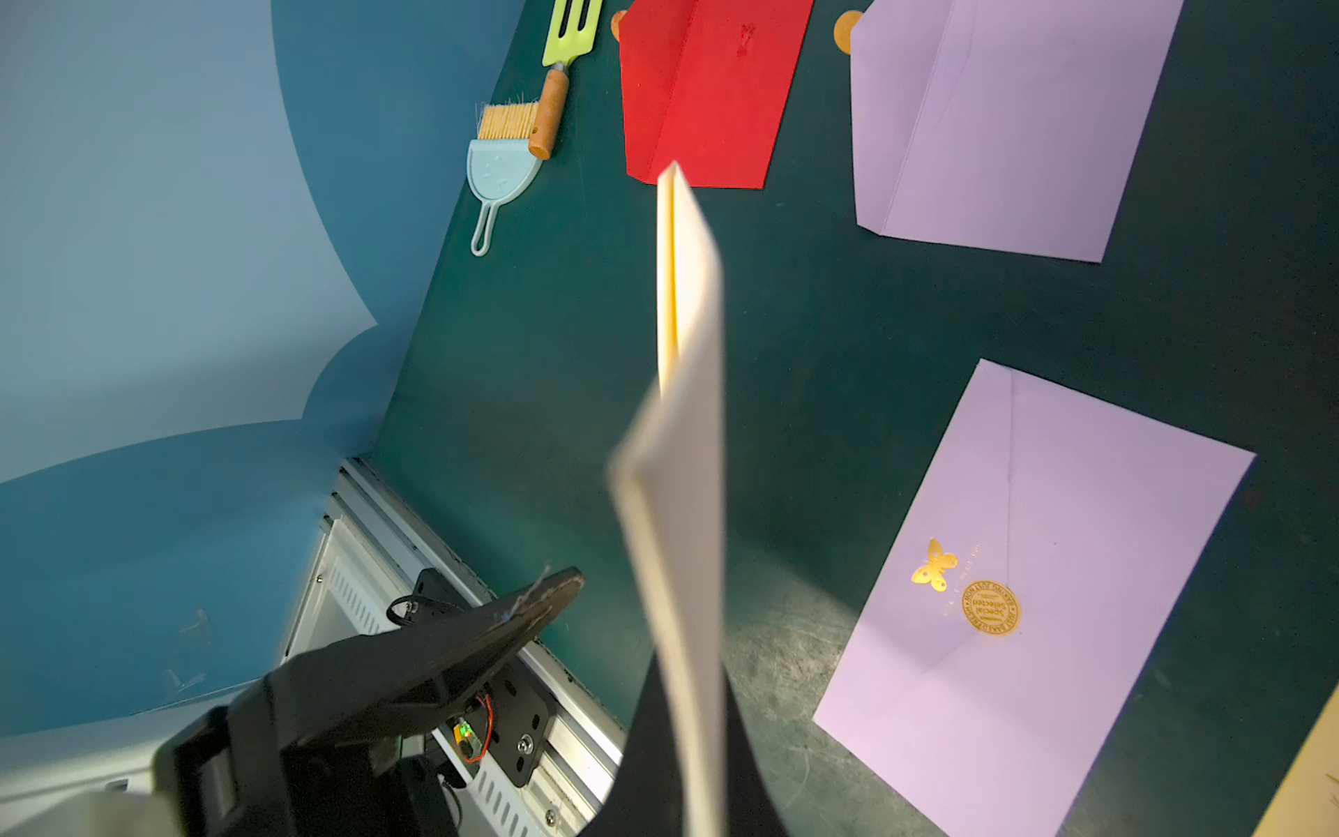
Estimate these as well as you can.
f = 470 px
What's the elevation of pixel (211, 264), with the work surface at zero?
17.4 centimeters

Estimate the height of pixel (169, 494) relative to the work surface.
15.0 centimeters

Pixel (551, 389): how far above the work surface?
0.0 centimeters

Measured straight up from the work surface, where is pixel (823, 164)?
0.0 centimeters

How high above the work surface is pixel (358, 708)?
24.2 centimeters

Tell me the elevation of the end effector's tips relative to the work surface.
22.3 centimeters

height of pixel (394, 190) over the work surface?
5.6 centimeters

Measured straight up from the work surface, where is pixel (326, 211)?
10.5 centimeters

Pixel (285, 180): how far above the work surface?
14.4 centimeters

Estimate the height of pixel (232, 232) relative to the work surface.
16.7 centimeters

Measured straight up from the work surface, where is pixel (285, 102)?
16.1 centimeters

